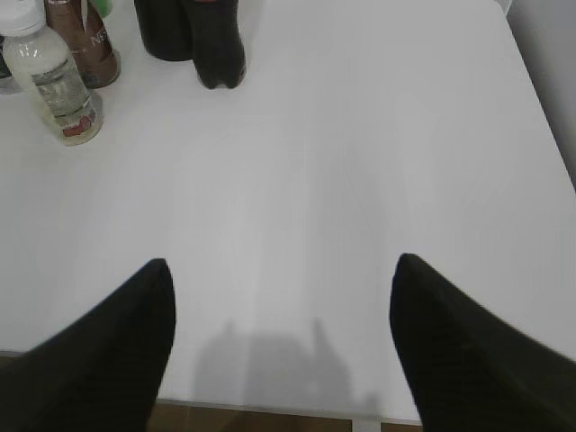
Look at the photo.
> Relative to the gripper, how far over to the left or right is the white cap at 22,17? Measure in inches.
7.8 left
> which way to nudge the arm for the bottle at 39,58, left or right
left
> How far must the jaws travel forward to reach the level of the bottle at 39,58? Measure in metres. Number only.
0.293
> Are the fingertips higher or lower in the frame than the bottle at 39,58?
lower
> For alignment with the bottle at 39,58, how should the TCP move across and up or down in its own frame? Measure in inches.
7.9 left, 1.0 up
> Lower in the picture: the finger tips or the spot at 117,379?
the spot at 117,379
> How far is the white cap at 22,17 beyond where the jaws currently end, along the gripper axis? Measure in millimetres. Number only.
279
